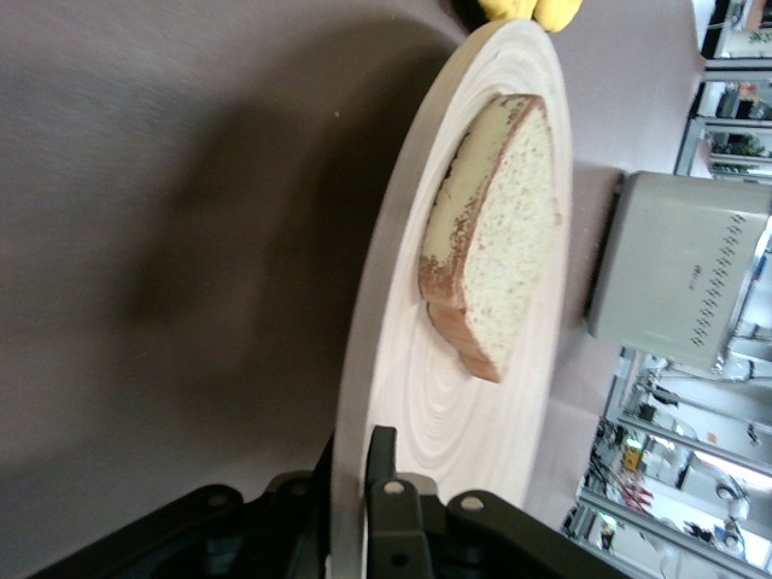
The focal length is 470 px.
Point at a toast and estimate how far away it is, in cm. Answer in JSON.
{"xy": [495, 230], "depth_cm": 18.7}
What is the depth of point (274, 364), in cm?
17.7
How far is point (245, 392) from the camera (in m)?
0.169
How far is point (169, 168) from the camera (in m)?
0.125
